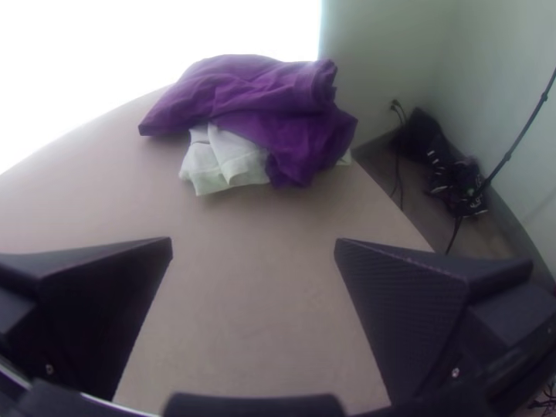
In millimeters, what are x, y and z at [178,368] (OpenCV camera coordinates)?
(-91, 160, 211)

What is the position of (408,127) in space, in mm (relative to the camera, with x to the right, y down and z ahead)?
(761, -442, 1339)

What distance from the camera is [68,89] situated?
0.444 meters

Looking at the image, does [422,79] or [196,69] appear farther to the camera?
[422,79]

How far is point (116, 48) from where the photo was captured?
1.478ft

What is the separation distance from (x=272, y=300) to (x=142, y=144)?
0.971ft

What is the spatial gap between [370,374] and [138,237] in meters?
0.294

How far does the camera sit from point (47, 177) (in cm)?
32.7

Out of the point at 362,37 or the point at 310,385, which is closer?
the point at 310,385

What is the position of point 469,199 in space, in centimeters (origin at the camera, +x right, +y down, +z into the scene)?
(103.4, -1.2, 115.3)

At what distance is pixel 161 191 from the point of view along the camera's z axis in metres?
0.317

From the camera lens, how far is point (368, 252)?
0.088 meters

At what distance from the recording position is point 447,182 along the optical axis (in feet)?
4.058

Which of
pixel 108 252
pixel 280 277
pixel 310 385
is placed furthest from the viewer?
pixel 280 277

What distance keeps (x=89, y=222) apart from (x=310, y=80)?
32.5 cm

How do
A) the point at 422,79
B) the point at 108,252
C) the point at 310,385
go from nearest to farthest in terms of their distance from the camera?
the point at 108,252, the point at 310,385, the point at 422,79

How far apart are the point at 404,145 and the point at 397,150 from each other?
0.061 meters

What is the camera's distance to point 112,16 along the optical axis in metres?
0.384

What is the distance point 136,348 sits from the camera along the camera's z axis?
8.54 inches

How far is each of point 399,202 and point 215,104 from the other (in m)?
1.199

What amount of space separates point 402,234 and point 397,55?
0.985 metres

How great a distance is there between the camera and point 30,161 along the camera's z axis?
1.135 ft

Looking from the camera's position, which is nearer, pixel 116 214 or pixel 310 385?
pixel 310 385
